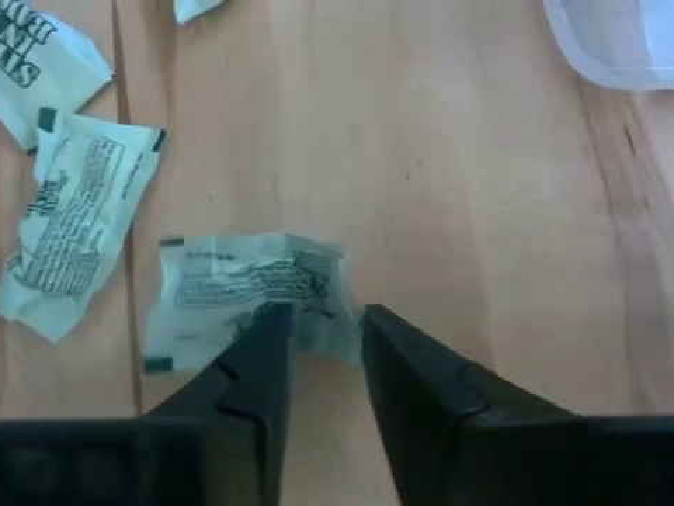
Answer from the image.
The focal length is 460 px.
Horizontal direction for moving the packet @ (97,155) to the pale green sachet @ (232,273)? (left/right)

right

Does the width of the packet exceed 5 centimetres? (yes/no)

no

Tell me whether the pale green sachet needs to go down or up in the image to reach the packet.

up

